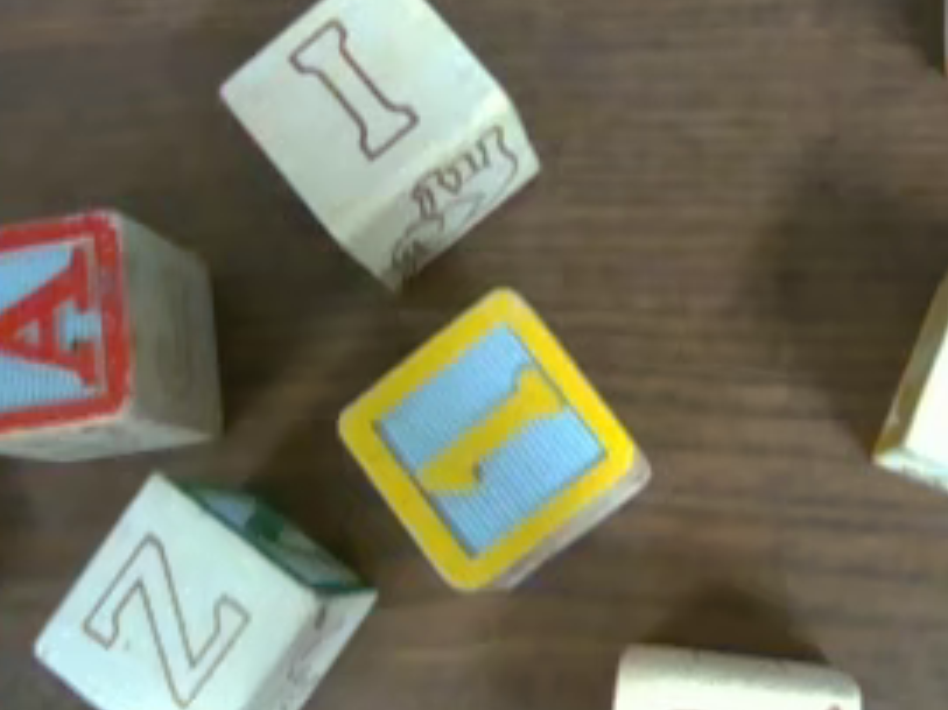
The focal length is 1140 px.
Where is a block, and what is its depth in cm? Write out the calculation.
Location: (365, 99)
Edges: (297, 19), (470, 226)
Size in pixels = √((470 - 297)² + (226 - 19)²) = 270 px
Physical size ≈ 3.9 cm
Distance = focal length × physical size / size in pixels = 1140 × 3.9 / 270 = 16.5 cm
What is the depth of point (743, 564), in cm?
17.3
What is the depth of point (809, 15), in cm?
18.1
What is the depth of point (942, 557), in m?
0.169
